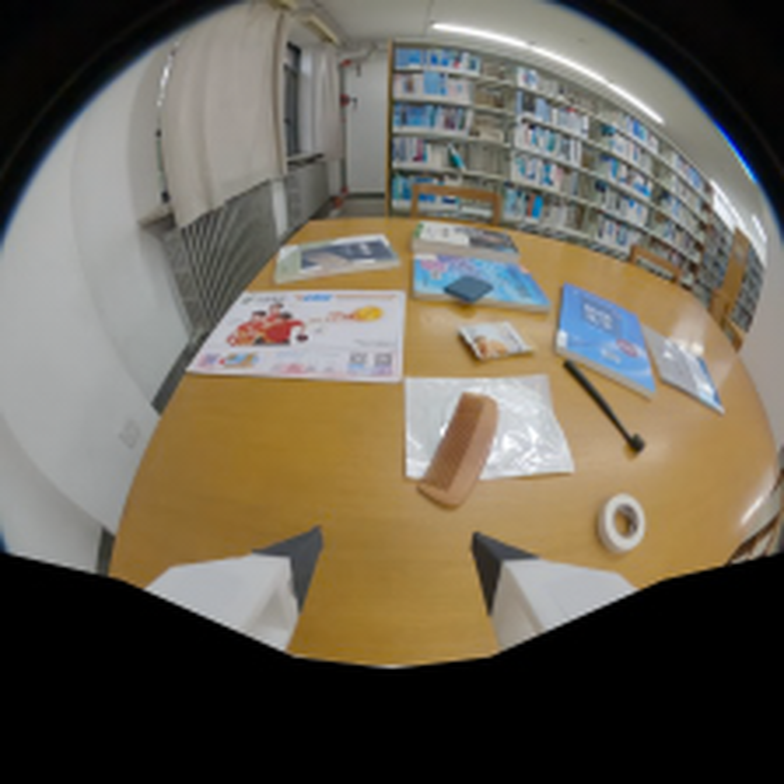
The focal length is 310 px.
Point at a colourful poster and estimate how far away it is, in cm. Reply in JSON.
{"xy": [299, 337], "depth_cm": 42.6}
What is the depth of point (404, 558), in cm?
23.0
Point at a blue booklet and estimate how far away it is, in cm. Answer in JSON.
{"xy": [603, 337], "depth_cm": 43.7}
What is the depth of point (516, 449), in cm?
30.0
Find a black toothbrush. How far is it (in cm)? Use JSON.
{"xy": [603, 407], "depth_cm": 33.8}
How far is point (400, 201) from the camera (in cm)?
205.5
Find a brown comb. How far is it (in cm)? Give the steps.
Pixel: (460, 453)
Edges: (443, 440), (484, 459)
Apparent span = sqrt((484 - 443)^2 + (459 - 440)^2) = 45 px
Actual span: about 4.6 cm
Distance from the camera = focal length * actual span / apparent span = 310 * 4.6 / 45 = 31.7 cm
